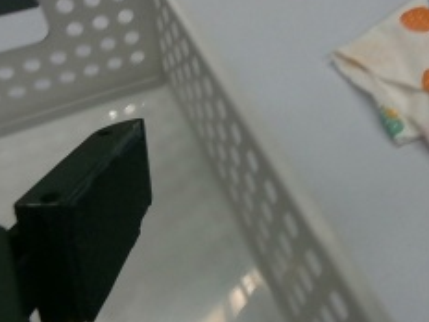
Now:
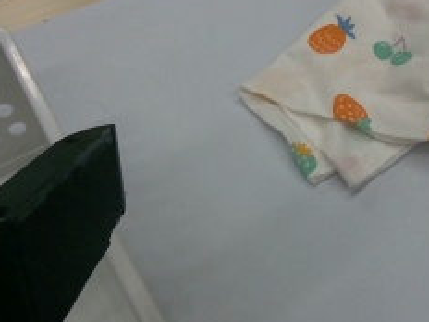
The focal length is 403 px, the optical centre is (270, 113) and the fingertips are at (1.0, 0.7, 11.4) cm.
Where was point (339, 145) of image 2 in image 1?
[426, 113]
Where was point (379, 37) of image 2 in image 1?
out of view
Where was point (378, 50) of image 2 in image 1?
out of view
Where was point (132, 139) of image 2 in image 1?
[232, 82]
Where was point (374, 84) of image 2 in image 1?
out of view
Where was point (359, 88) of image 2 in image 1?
out of view
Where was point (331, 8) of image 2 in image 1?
out of view
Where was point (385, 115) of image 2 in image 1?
out of view
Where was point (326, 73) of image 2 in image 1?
[416, 49]
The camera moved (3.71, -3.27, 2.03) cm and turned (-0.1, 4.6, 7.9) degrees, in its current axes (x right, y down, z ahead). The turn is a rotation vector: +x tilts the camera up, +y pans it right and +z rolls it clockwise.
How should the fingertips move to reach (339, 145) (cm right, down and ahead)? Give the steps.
Match in image 1: (426, 113)
Lens distortion: small
Without the rotation = (426, 113) rotated by (0.1, -4.6, -7.9) degrees = (388, 94)
Parallax in y = 94 - 145 = -51 px
Pixels from centre = 94 - 113 = -19 px
Depth = (focal length * move down - pixels from centre * move ahead) / parallax = (403 * (-3.27) - (-19) * 2.03) / (-51) = (-1317.81 - (-38.57)) / (-51) = -1279.24 / (-51) = 25.1 cm
Right of the camera = (x - centre x) * depth / focal length = (339 - 270) * 25.1 / 403 = 4.3 cm
Down from the camera = (y - centre y) * depth / focal length = (145 - 113) * 25.1 / 403 = 2.0 cm
Offset = (right, down, depth) - fingertips = (4.3, 2.0, 25.1) - (1.0, 0.7, 11.4) = (3.3, 1.3, 13.7) cm
Between the fingers? no
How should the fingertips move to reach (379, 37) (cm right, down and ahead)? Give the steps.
Match in image 1: out of view, so can't triangulate
Depth ~ 29.6 cm
Right of the camera = (x - centre x) * depth / focal length = (379 - 270) * 29.6 / 403 = 8.0 cm
Down from the camera = (y - centre y) * depth / focal length = (37 - 113) * 29.6 / 403 = -5.6 cm
Offset = (right, down, depth) - fingertips = (8.0, -5.6, 29.6) - (1.0, 0.7, 11.4) = (7.0, -6.3, 18.2) cm
Between the fingers? no
